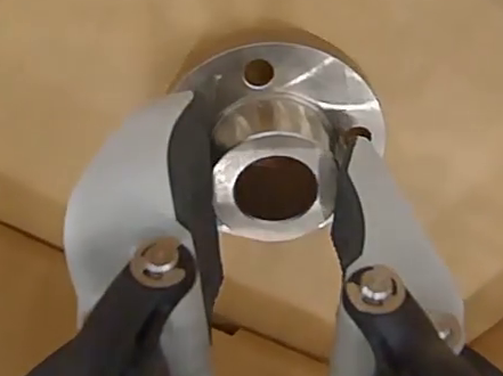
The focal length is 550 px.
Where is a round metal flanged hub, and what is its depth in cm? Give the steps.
Position in the image: (283, 107)
Edges: (260, 42), (320, 227)
Apparent size = sqrt((320 - 260)^2 + (227 - 42)^2) = 194 px
Actual size ≈ 4.4 cm
Depth = focal length * actual size / apparent size = 550 * 4.4 / 194 = 12.5 cm
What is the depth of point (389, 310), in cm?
8.4
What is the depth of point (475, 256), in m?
0.16
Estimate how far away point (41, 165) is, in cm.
15.3
